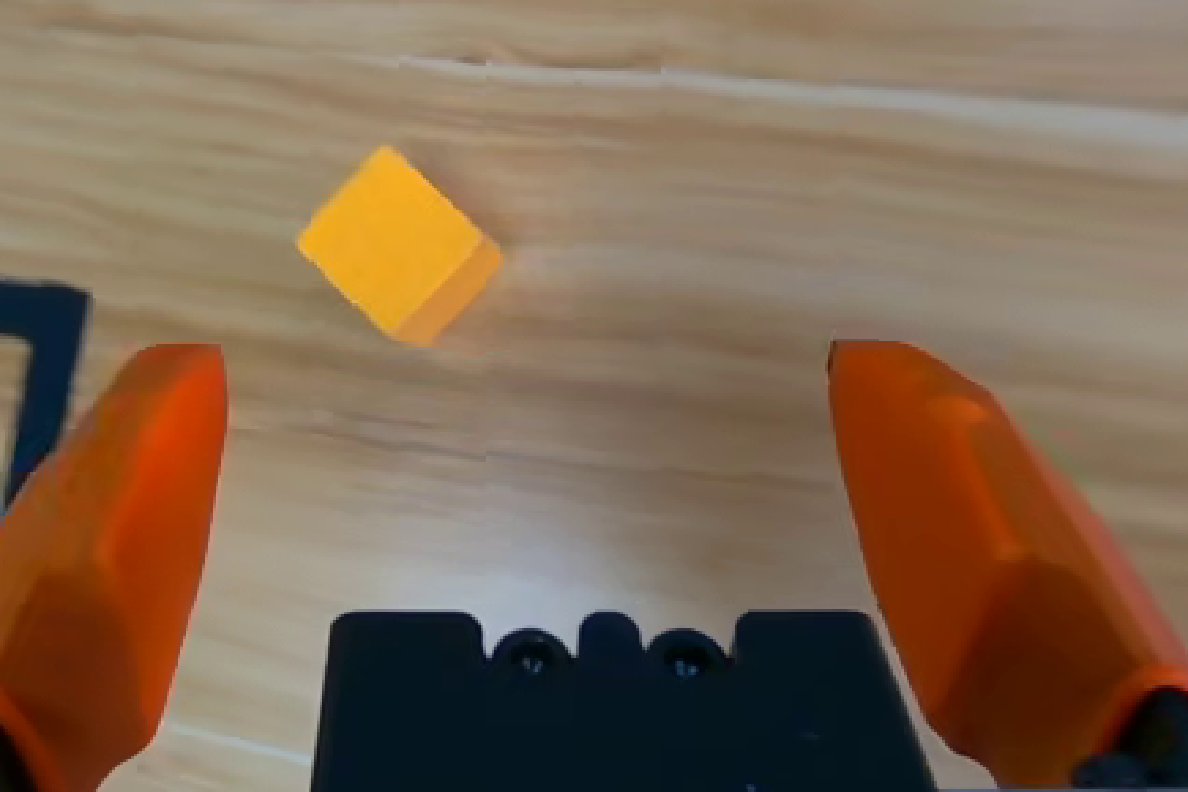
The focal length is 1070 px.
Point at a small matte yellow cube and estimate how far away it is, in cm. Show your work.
Pixel: (391, 241)
Edges: (351, 302), (447, 201)
Apparent span = sqrt((447 - 351)^2 + (302 - 201)^2) = 139 px
True span: about 3.8 cm
Depth = focal length * true span / apparent span = 1070 * 3.8 / 139 = 29.3 cm
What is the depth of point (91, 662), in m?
0.101
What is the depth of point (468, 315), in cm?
32.8
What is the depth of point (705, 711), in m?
0.075
